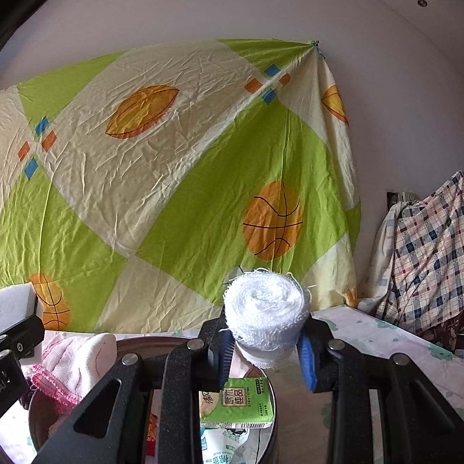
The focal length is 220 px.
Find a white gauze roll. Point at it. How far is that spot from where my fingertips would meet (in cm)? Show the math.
Where the fingertips would meet: at (265, 306), depth ≈ 12.9 cm
White gauze roll: at (267, 306), depth ≈ 8.5 cm
Forward = object depth - fingertip depth = 8.5 - 12.9 = -4.4 cm
Right of the fingertips ≈ 0.1 cm
Down from the fingertips ≈ -1.2 cm
Straight-line distance = √(forward² + right² + down²) = √((-4.4)² + 0.1² + (-1.2)²) = 4.6 cm
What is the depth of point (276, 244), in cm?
47.0
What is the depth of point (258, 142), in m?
0.43
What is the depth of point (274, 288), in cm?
9.0
